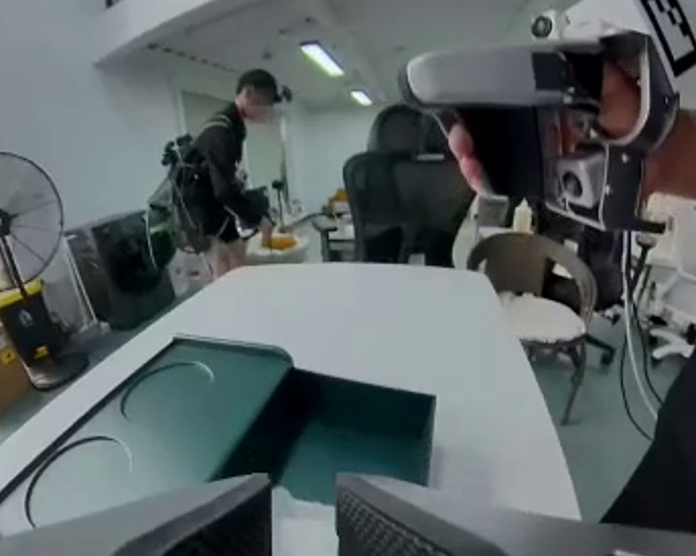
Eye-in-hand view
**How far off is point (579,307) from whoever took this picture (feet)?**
~4.0 feet

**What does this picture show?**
It shows a dark green tray with a deep compartment on a white table, with a gripper device held up nearby and a person in dark clothes, chairs and a fan in the room behind.

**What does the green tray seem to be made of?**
It seems to be made of plastic.

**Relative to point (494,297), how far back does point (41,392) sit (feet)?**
~2.4 feet

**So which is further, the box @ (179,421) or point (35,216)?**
point (35,216)

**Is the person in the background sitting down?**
No, the person in the background is standing.

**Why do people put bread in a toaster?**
People put bread in a toaster to make it warm, brown and crisp.

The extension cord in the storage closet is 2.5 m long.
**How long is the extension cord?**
The extension cord is 2.5 m long.

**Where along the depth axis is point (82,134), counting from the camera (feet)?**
~7.2 feet

